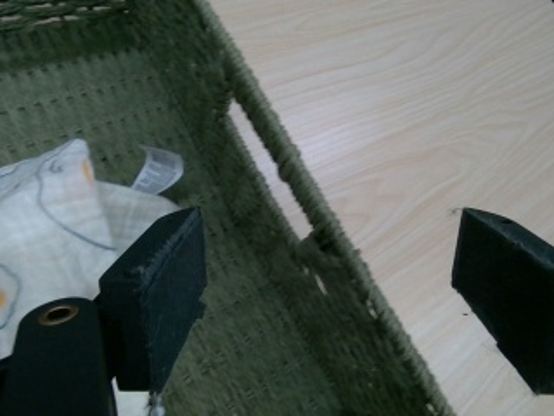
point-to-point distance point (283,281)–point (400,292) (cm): 10.2
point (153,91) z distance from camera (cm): 27.9
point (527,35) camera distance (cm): 46.0
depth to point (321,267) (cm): 17.4
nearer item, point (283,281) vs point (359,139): point (283,281)
